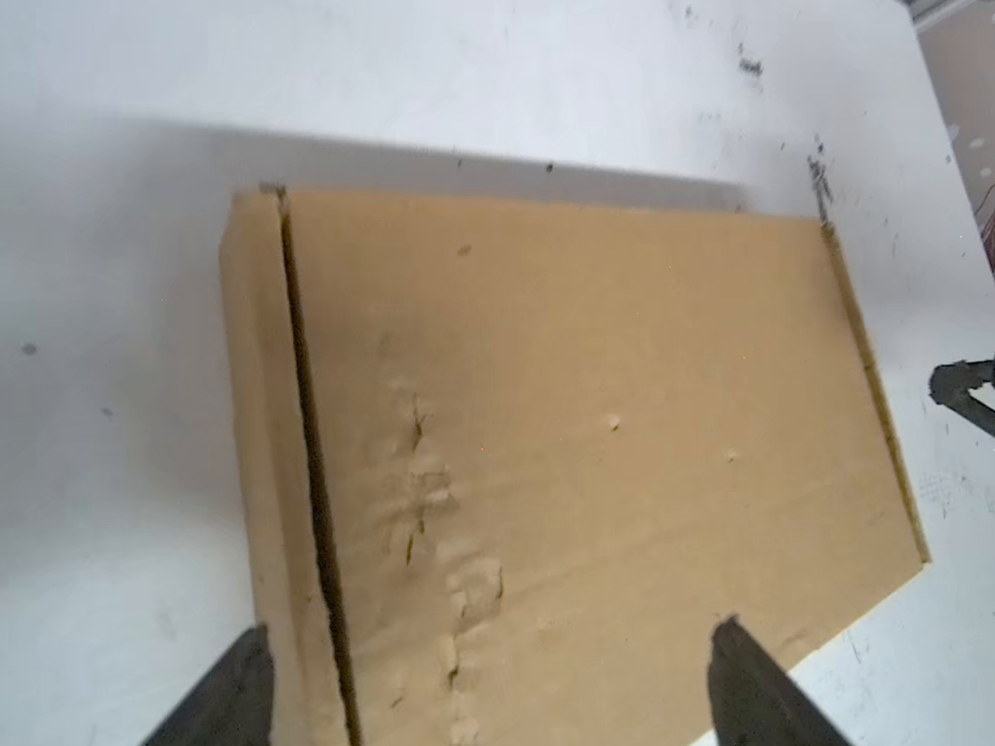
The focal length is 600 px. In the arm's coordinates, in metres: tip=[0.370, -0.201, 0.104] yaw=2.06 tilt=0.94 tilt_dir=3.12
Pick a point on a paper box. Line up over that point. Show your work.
Paper box: pixel (609, 389)
Where the gripper would land: (356, 615)
Offset right in the image ≈ 0.083 m
Offset up in the image ≈ 0.056 m
Image right, in the arm's axes = (cos(yaw), sin(yaw)) = (cos(2.06), sin(2.06)) = (-0.470, 0.883)
Image up, in the arm's axes = (-sin(yaw), cos(yaw)) = (-0.883, -0.470)
Move = offset right · image right + offset up · image up = 0.083 · (-0.470, 0.883) + 0.056 · (-0.883, -0.470) = (-0.088, 0.047) m
New position = tip + move = (0.370, -0.201) + (-0.088, 0.047) = (0.282, -0.154) m
Distance to move = √((-0.088)² + 0.047²) = 0.100 m
Already lined up (within 0.02 m)? 0.100 ≥ 0.02, so no
